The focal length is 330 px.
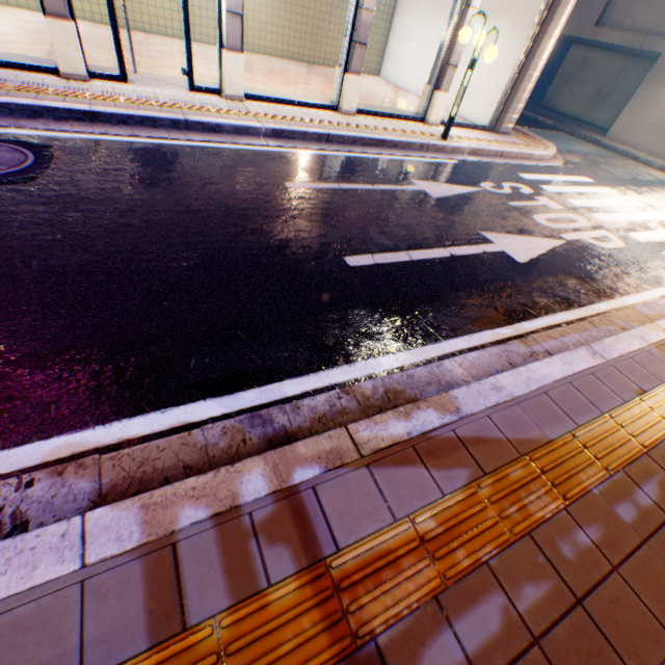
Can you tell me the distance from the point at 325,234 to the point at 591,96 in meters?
26.1

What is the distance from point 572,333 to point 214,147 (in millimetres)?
6033

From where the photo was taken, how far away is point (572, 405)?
265cm

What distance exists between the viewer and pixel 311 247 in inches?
157

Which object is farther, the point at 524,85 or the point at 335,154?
the point at 524,85

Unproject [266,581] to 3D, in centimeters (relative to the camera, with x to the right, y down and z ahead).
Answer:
(-29, 111, 148)

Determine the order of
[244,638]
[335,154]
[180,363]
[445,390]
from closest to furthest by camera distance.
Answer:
[244,638]
[180,363]
[445,390]
[335,154]

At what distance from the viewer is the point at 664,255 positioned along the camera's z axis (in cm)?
638

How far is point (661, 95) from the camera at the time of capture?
1455 centimetres

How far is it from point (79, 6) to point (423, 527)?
16164mm

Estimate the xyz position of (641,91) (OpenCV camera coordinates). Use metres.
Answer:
(14.03, -10.91, 15.09)

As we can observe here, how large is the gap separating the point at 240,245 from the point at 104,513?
2.83 metres

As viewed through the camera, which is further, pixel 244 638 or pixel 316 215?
pixel 316 215

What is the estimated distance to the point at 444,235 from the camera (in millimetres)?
5004

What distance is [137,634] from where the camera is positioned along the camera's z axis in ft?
4.21

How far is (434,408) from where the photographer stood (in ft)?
7.72

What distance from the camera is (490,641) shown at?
1.48 meters

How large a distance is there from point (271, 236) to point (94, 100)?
4509 mm

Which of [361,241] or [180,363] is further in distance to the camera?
[361,241]

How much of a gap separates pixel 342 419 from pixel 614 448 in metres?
1.99

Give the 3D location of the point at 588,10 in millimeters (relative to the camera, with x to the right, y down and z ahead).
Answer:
(12518, -15717, 16250)

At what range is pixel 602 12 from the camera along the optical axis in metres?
15.9

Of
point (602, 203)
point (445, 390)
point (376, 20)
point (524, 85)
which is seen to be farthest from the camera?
point (376, 20)
